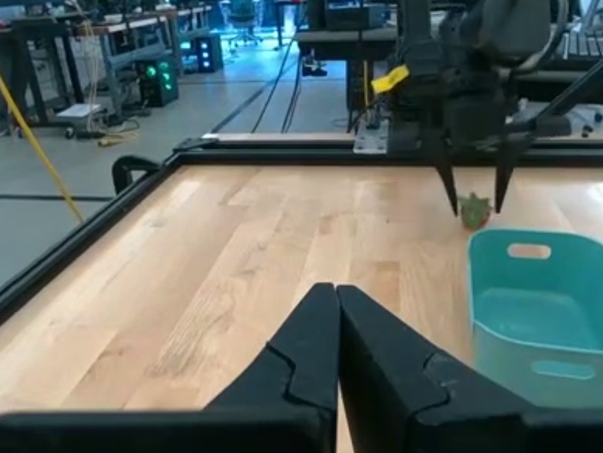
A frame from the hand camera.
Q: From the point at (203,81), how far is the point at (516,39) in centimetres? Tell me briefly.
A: About 534.2 cm.
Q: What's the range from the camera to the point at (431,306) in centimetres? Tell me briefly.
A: I'd say 43.9 cm.
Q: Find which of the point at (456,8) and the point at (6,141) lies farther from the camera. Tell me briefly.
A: The point at (6,141).
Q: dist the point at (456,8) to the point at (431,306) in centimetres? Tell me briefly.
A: Around 28.5 cm, point to point.
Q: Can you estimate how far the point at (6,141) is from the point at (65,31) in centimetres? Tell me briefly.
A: Roughly 107.0 cm.
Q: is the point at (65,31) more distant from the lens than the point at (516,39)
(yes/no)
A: Yes.
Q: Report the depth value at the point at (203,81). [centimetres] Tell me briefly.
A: Looks like 542.4 cm.
